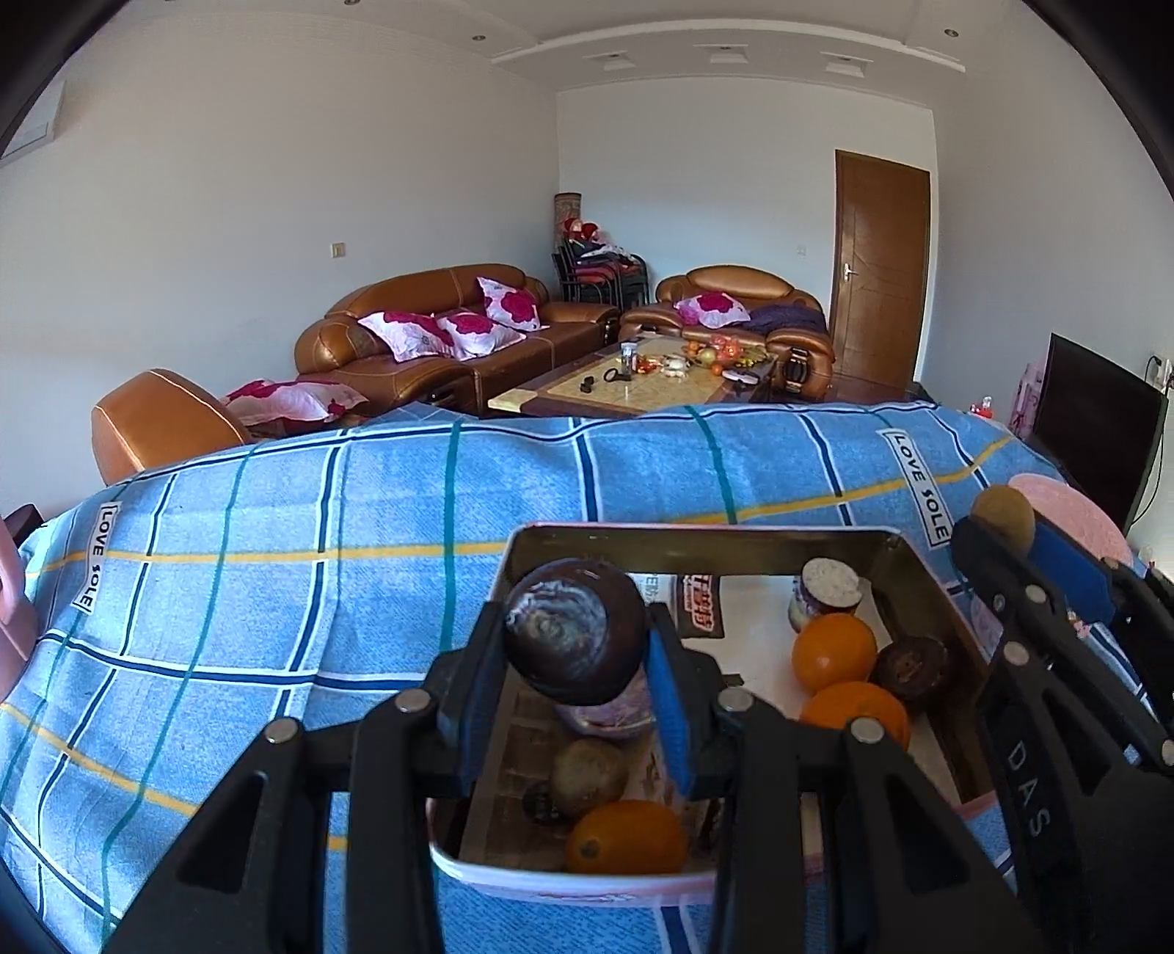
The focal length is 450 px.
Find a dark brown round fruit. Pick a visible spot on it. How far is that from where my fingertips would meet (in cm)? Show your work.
Where the fingertips would meet: at (572, 619), depth: about 13.1 cm
Dark brown round fruit: at (577, 630), depth: about 10.3 cm
Forward = object depth - fingertip depth = 10.3 - 13.1 = -2.8 cm
Right of the fingertips: about 0.1 cm
Down from the fingertips: about -0.4 cm
Total distance = sqrt(forward^2 + right^2 + down^2) = sqrt((-2.8)^2 + 0.1^2 + (-0.4)^2) = 2.8 cm
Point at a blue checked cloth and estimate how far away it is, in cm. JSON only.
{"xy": [299, 577], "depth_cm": 22.1}
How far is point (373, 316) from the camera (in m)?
2.000
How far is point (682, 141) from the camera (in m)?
2.975
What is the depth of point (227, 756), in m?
0.133
